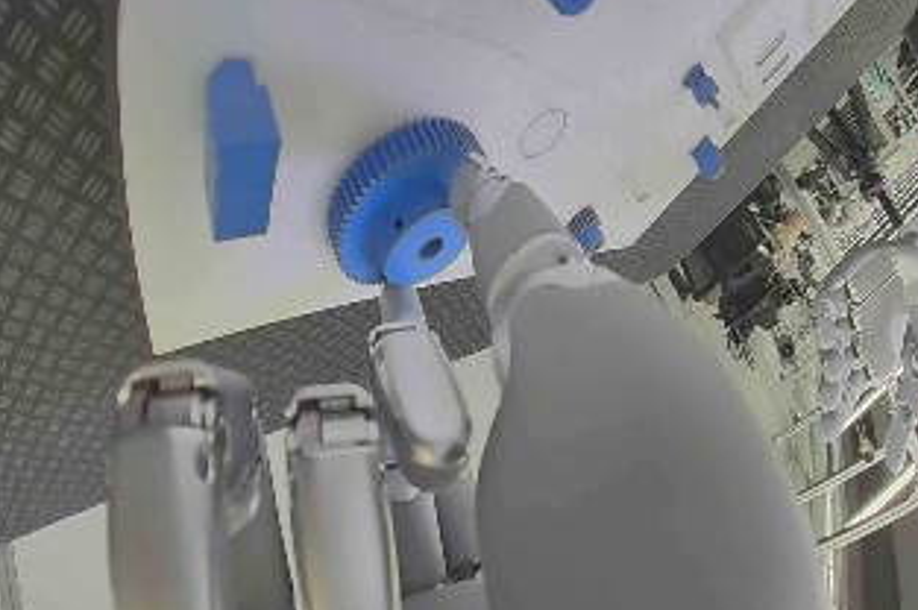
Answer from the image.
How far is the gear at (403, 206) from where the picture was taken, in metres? 0.123
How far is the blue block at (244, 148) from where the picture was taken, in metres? 0.061
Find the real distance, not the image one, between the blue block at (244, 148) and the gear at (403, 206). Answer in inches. 2.5
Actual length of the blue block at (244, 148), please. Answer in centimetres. 3.2
